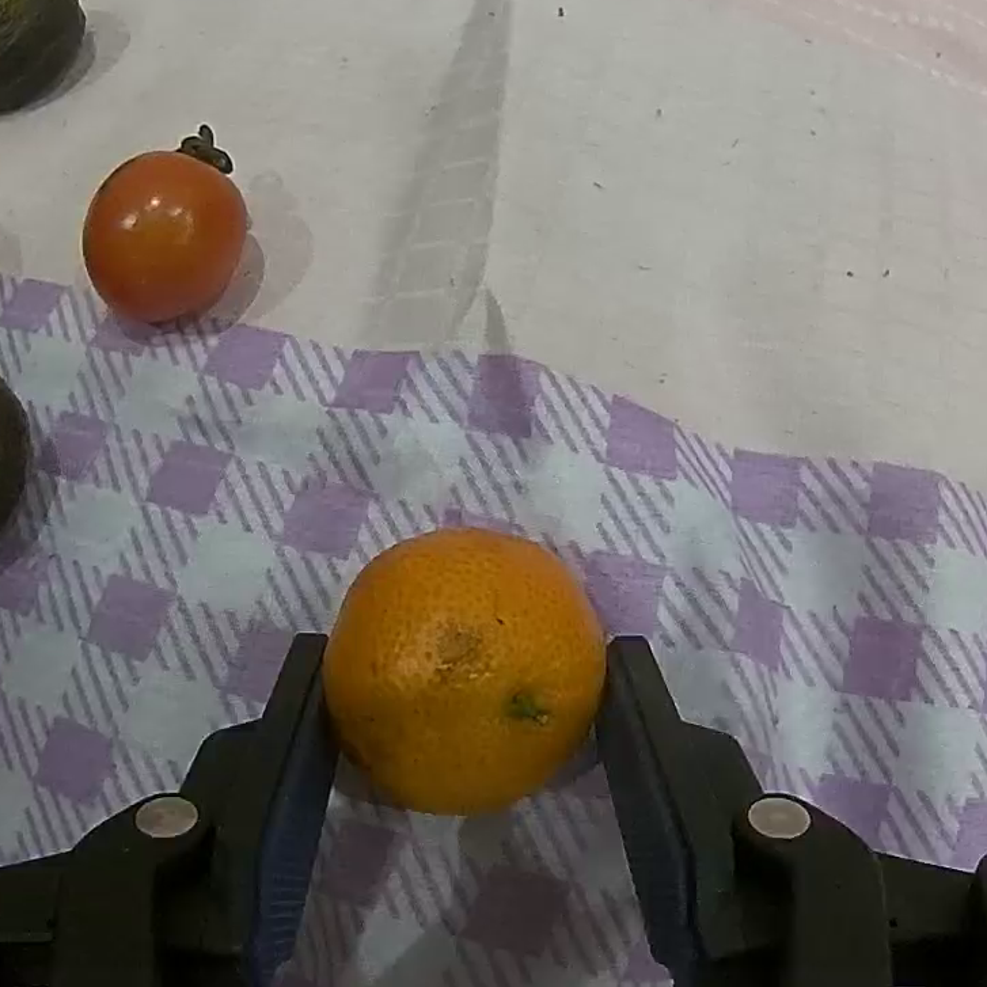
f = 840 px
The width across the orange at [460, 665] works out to 36 millimeters.
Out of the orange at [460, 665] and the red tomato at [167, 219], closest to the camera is the orange.
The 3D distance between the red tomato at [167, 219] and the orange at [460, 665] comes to 91 millimeters.
